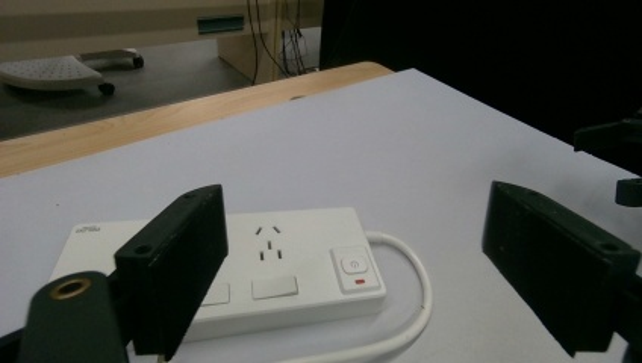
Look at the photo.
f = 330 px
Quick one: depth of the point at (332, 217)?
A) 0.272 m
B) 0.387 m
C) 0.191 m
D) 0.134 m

A) 0.272 m

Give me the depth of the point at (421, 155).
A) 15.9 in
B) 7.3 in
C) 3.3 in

A) 15.9 in

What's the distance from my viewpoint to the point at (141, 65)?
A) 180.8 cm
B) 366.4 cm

A) 180.8 cm

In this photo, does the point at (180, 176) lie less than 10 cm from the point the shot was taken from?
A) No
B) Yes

A) No

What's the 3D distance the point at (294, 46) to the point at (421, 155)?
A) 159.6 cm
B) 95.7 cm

A) 159.6 cm

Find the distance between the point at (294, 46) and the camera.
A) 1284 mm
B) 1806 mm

B) 1806 mm

